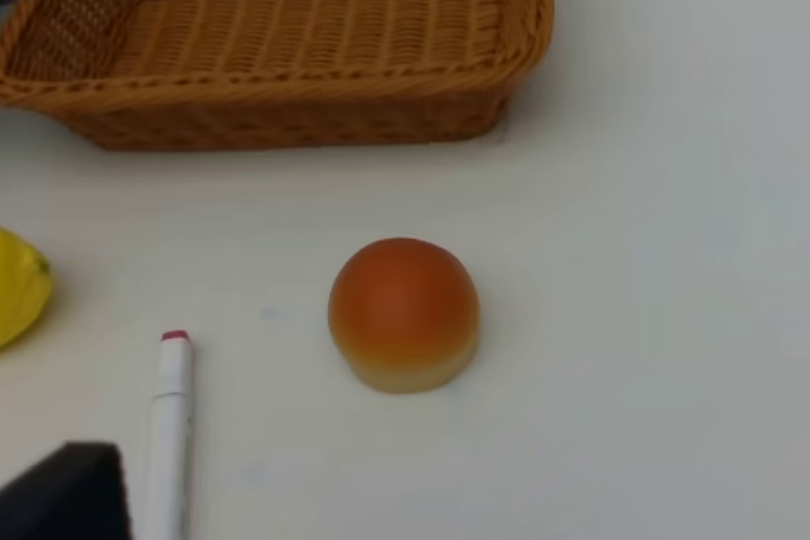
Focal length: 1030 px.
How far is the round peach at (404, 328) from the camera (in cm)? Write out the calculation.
Actual size ≈ 6.4 cm
Opposite edges: (404, 239), (404, 391)
Size in pixels = 391 − 239 = 152 px
Depth = focal length × actual size / size in pixels = 1030 × 6.4 / 152 = 43.4 cm
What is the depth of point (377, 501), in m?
0.411
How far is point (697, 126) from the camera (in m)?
0.540
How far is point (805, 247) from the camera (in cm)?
48.0
